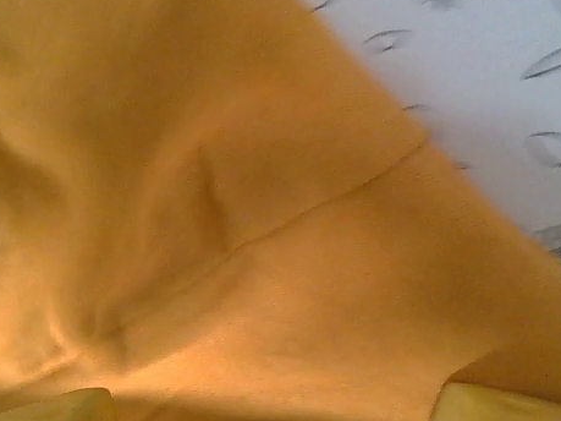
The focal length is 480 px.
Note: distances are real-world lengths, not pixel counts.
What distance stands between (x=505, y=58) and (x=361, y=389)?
0.065 metres

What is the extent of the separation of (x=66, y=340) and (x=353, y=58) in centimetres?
8.9

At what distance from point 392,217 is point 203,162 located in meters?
0.039

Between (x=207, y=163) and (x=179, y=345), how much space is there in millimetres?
39

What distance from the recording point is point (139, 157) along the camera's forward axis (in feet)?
0.330

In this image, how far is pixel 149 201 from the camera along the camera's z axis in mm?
101

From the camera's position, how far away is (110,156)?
0.102 meters

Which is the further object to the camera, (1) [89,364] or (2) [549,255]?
(1) [89,364]

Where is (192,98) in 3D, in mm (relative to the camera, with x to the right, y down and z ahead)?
(-18, -22, 96)

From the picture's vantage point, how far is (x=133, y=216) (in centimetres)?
10.2

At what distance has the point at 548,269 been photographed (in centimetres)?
8.0

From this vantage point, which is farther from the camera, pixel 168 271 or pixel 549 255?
pixel 168 271

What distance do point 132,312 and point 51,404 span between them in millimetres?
27

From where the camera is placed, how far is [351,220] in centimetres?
8.9

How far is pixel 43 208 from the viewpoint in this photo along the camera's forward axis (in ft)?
0.356

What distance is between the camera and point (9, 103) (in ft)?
0.354

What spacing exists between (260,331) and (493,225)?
0.158 ft

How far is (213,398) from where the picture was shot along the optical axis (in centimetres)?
10.2

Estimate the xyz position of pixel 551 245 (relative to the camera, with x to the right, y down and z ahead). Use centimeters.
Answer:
(4.5, 0.6, 7.9)

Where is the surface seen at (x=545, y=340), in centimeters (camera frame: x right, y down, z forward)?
(4.6, 2.2, 8.1)

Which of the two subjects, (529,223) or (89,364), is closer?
(529,223)
